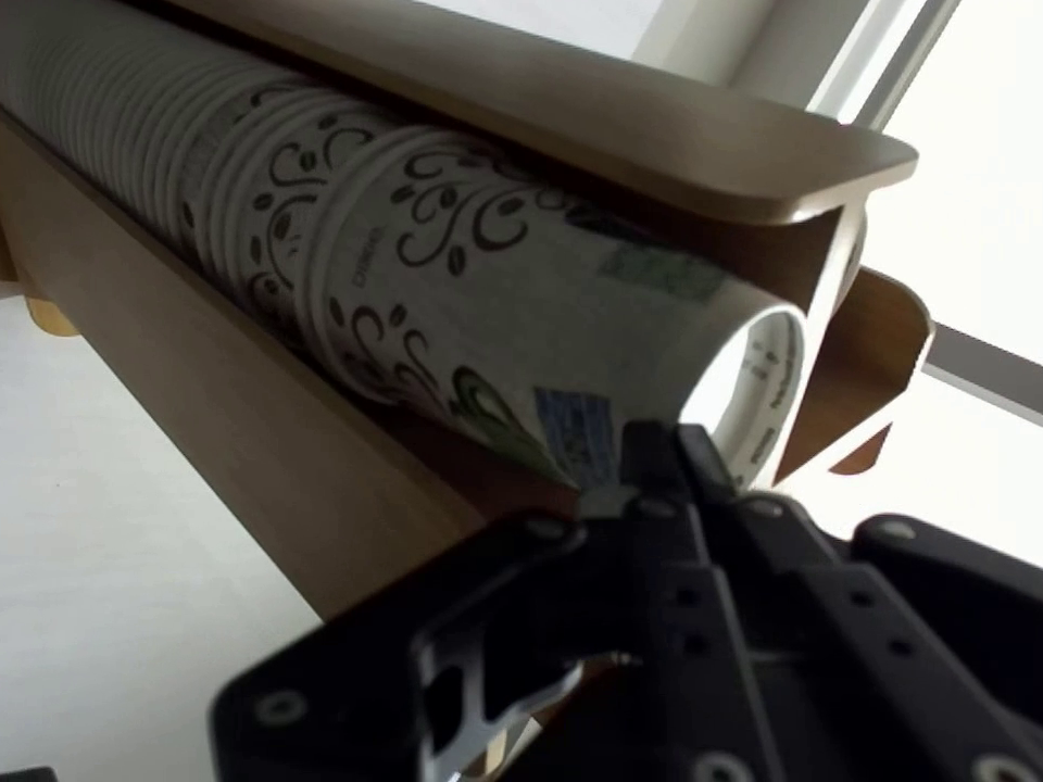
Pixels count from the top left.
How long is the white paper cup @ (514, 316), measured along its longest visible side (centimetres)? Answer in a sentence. Physically, the white paper cup @ (514, 316) is about 14.1 centimetres in length.
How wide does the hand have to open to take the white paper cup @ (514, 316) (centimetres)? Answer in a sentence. The white paper cup @ (514, 316) has a width of 6.7 centimetres.
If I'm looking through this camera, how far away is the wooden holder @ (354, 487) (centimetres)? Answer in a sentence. The wooden holder @ (354, 487) lies at roughly 21.6 centimetres from the camera.
